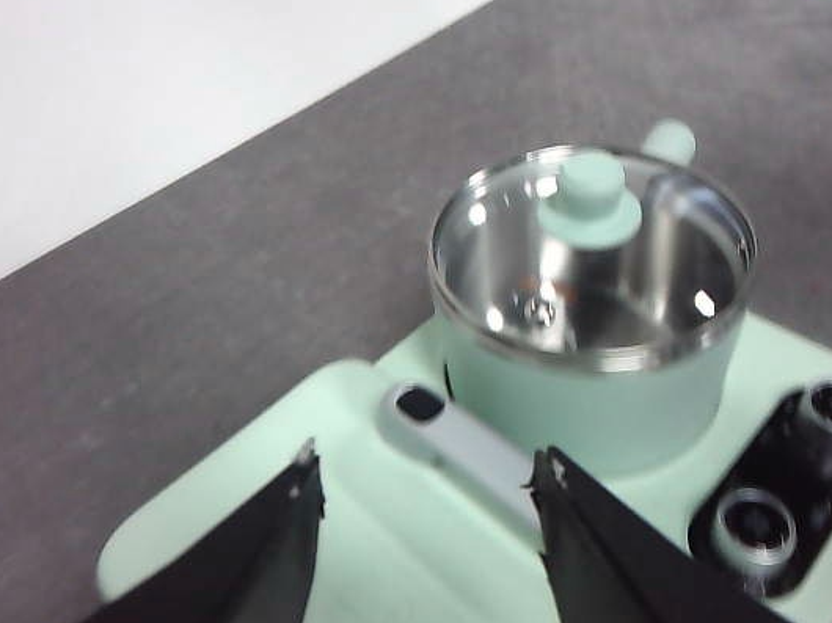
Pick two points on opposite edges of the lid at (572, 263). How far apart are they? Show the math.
Real size: about 15.8 cm
Edges: (436, 295), (748, 223)
Size in pixels = sqrt((748 - 436)^2 + (295 - 223)^2) = 320 px
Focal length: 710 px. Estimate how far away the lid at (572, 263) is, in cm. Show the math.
Depth = focal length * real size / size in pixels = 710 * 15.8 / 320 = 35.1 cm
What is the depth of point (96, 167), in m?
0.642
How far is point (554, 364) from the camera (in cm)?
31.0
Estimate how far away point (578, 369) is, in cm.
30.8
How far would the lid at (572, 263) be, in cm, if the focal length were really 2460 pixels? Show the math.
Depth = focal length * real size / size in pixels = 2460 * 15.8 / 320 = 121.5 cm
